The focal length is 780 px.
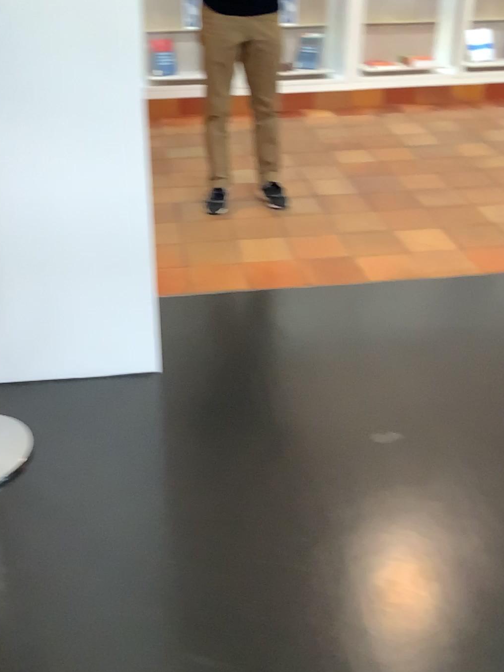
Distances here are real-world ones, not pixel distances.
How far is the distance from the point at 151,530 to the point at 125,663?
0.39 m

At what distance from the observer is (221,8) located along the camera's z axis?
339 centimetres

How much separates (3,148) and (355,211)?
2118 mm

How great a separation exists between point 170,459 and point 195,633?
2.00 ft

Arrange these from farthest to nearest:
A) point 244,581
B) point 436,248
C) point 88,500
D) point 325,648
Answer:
point 436,248 > point 88,500 > point 244,581 > point 325,648

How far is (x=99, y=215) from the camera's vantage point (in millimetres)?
2334

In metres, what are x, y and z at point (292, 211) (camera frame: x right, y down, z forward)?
(0.20, -0.62, 3.91)

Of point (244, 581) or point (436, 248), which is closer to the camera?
point (244, 581)

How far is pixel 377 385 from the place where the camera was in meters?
2.60

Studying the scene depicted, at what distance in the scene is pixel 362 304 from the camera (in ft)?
10.1

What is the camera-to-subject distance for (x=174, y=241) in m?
3.60

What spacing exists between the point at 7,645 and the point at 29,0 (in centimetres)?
158

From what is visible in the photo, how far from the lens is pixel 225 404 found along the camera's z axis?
2500 millimetres

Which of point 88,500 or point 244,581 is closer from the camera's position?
point 244,581

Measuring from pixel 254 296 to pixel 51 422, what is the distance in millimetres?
1048

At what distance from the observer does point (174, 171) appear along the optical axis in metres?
4.52

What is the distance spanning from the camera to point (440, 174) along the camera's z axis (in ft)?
14.5

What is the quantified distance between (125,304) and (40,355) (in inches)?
13.4

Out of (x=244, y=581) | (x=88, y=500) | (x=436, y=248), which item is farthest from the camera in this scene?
(x=436, y=248)

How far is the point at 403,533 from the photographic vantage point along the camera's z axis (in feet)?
6.62

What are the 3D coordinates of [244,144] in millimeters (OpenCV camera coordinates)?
(-48, -1148, 4688)

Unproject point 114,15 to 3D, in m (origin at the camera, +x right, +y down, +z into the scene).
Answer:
(-0.37, -0.85, 2.05)
